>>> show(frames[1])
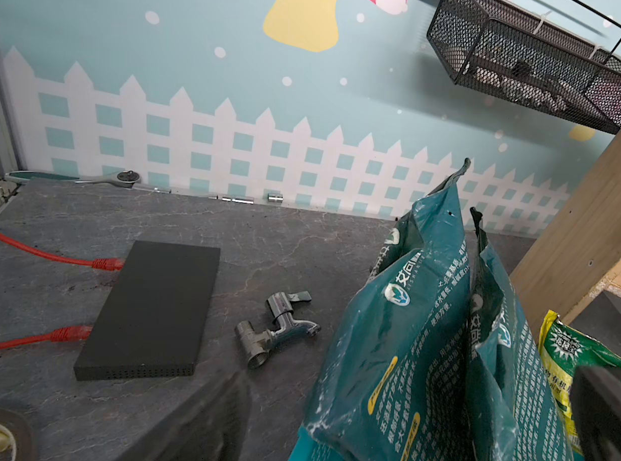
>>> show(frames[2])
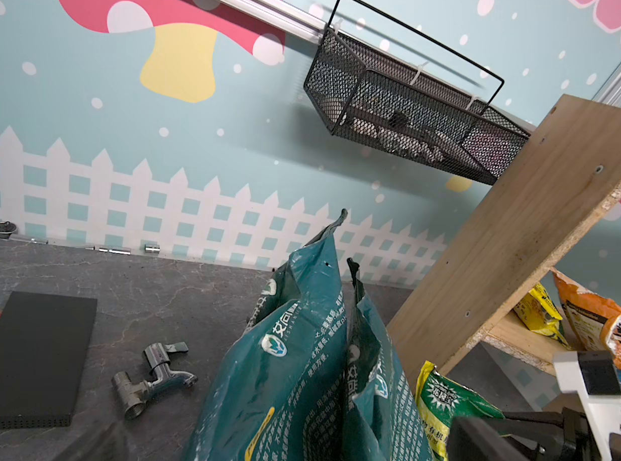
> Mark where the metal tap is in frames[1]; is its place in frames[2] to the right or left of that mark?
Left.
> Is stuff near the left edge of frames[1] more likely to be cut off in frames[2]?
Yes.
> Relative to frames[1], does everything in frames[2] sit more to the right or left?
Left.
